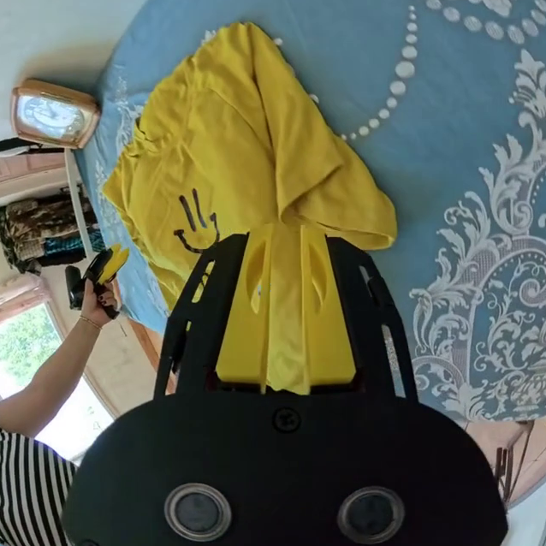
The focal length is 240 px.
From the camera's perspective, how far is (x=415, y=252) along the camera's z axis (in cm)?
22.9

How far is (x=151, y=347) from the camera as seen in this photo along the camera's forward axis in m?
3.284

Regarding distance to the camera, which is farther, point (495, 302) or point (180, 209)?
point (180, 209)

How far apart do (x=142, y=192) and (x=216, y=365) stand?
1.926ft

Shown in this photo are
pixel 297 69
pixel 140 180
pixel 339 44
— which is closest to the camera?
pixel 339 44

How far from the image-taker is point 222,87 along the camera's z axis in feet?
0.892

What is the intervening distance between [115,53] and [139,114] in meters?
0.284

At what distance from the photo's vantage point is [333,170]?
8.97 inches

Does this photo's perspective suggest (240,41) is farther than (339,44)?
Yes

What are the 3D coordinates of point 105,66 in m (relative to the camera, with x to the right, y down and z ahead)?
(-0.553, -0.616, 0.461)

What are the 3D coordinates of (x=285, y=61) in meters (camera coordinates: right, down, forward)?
(0.012, -0.251, 0.214)

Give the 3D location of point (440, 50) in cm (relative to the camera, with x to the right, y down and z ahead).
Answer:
(15.6, -19.9, 12.2)

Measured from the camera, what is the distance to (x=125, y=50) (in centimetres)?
37.9

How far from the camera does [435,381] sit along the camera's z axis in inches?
10.56

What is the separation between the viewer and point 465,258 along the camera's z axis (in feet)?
0.646

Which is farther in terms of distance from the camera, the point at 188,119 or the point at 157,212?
the point at 157,212

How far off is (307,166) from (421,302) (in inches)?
7.98

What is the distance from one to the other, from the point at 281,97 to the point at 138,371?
3.873 meters

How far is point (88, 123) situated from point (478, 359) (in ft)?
3.860

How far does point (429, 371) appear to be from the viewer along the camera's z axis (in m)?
0.270

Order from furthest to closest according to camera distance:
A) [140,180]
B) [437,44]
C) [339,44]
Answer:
[140,180] > [339,44] > [437,44]

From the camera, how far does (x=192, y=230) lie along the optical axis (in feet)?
1.467

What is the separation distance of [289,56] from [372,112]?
0.126 metres
